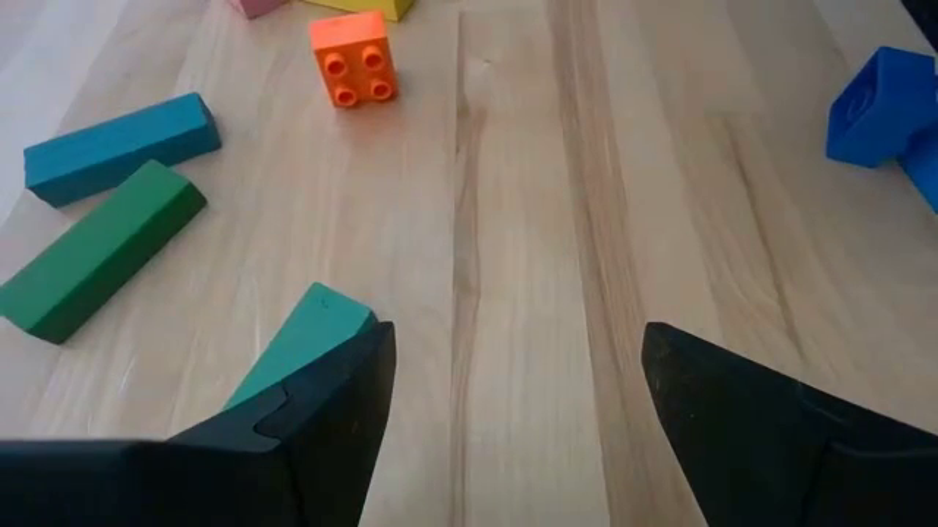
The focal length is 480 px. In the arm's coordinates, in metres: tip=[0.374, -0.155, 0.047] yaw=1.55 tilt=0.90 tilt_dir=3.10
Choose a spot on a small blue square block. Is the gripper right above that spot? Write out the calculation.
Small blue square block: at (884, 109)
Spot straight below the gripper: (501, 409)
Error right in the picture ≈ 0.145 m
Error up in the picture ≈ 0.102 m
Picture right, in the arm's axes = (cos(yaw), sin(yaw)) = (cos(1.55), sin(1.55)) = (0.021, 1.000)
Picture up, in the arm's axes = (-sin(yaw), cos(yaw)) = (-1.000, 0.021)
Move = error right * picture right + error up * picture up = 0.145 * (0.021, 1.000) + 0.102 * (-1.000, 0.021) = (-0.099, 0.147) m
Goal = tip + move = (0.374, -0.155) + (-0.099, 0.147) = (0.275, -0.008) m
Distance to move = sqrt((-0.099)^2 + 0.147^2) = 0.177 m
Lined up (within 0.02 m)? 0.177 >= 0.02, so no
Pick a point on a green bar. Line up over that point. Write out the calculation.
Green bar: at (63, 286)
Spot straight below the gripper: (501, 409)
Error right in the picture ≈ -0.152 m
Error up in the picture ≈ 0.040 m
Picture right, in the arm's axes = (cos(yaw), sin(yaw)) = (cos(1.55), sin(1.55)) = (0.021, 1.000)
Picture up, in the arm's axes = (-sin(yaw), cos(yaw)) = (-1.000, 0.021)
Move = error right * picture right + error up * picture up = -0.152 * (0.021, 1.000) + 0.040 * (-1.000, 0.021) = (-0.043, -0.151) m
Goal = tip + move = (0.374, -0.155) + (-0.043, -0.151) = (0.331, -0.306) m
Distance to move = sqrt((-0.043)^2 + (-0.151)^2) = 0.157 m
Lined up before moving (within 0.02 m)? 0.157 >= 0.02, so no
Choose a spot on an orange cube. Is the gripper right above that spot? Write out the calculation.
Orange cube: at (346, 37)
Spot straight below the gripper: (501, 409)
Error right in the picture ≈ -0.062 m
Error up in the picture ≈ 0.145 m
Picture right, in the arm's axes = (cos(yaw), sin(yaw)) = (cos(1.55), sin(1.55)) = (0.021, 1.000)
Picture up, in the arm's axes = (-sin(yaw), cos(yaw)) = (-1.000, 0.021)
Move = error right * picture right + error up * picture up = -0.062 * (0.021, 1.000) + 0.145 * (-1.000, 0.021) = (-0.146, -0.059) m
Goal = tip + move = (0.374, -0.155) + (-0.146, -0.059) = (0.228, -0.214) m
Distance to move = sqrt((-0.146)^2 + (-0.059)^2) = 0.157 m
Lined up (within 0.02 m)? 0.157 >= 0.02, so no
